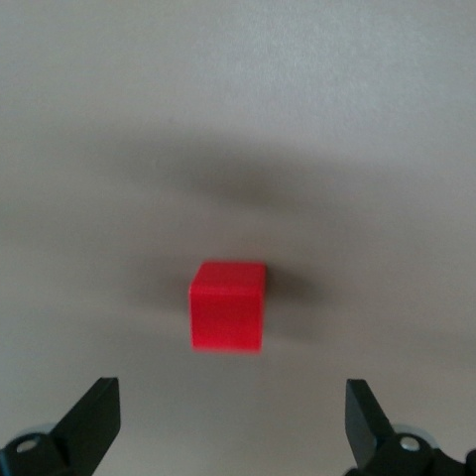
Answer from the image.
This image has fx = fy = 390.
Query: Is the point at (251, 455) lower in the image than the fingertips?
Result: Yes.
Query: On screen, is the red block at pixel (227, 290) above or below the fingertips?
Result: Above.
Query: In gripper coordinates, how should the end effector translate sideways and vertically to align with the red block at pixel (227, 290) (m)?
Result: 0.009 metres left; 0.024 metres up.
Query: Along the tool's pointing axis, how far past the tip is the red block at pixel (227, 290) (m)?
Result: 0.085 metres.
